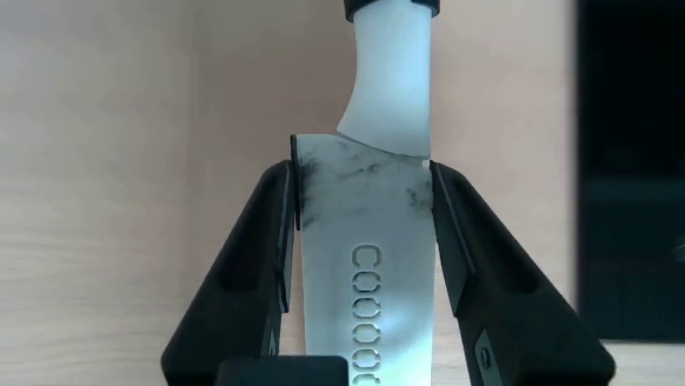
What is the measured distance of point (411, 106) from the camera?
0.12m

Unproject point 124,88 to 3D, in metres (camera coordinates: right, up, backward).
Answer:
(-0.116, 0.055, -0.200)

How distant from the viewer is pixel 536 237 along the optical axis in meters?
0.21

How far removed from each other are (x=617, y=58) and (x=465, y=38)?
88 mm

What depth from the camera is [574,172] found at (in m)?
0.21

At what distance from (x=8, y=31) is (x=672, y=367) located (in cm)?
39.8

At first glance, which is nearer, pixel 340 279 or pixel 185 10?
pixel 340 279

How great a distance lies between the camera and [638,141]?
0.22 m

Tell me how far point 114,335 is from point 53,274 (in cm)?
4.4

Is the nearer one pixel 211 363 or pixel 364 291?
pixel 211 363

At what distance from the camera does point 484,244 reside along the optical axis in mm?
94

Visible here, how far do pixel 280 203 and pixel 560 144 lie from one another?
17.8 centimetres

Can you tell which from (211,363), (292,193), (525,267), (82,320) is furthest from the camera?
(82,320)

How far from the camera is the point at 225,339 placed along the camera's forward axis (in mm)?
68

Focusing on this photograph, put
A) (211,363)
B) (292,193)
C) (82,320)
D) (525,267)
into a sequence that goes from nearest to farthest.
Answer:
(211,363) < (525,267) < (292,193) < (82,320)

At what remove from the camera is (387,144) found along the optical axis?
0.12 metres

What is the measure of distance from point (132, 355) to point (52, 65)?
0.16 meters

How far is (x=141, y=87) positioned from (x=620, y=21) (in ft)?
0.88

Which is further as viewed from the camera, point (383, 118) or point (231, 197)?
point (231, 197)

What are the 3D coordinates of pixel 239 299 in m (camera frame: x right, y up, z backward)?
(-0.020, -0.021, -0.076)

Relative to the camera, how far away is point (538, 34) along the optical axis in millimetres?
216

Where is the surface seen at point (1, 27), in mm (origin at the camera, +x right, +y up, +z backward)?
(-181, 88, -197)

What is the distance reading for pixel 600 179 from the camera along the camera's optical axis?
21.3 cm
